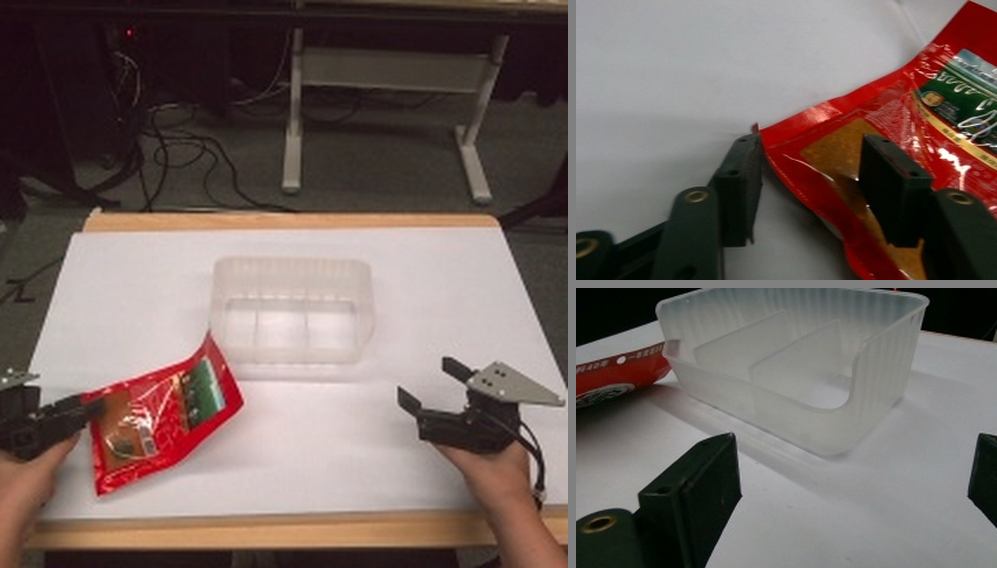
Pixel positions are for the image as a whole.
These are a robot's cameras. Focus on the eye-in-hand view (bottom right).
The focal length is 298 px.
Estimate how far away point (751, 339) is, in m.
0.322
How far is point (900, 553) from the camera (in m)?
0.181
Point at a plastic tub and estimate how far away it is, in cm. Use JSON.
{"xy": [799, 357], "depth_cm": 28.1}
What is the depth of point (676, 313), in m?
0.305
